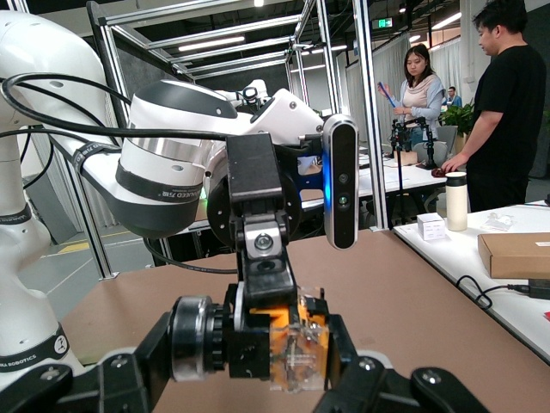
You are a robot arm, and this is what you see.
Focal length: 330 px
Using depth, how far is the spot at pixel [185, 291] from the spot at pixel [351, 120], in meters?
~1.009 metres.

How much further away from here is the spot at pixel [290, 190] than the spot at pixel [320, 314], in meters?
~0.133 metres.

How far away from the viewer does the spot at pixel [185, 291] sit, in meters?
~1.125 metres.

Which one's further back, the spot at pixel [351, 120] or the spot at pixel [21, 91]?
The spot at pixel [21, 91].

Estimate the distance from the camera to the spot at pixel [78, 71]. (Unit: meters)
~0.427 metres.

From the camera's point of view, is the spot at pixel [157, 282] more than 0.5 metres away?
Yep.

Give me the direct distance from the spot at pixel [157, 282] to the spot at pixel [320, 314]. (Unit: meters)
~1.202 metres.

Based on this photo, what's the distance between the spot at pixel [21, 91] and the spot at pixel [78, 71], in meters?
~0.069 metres.

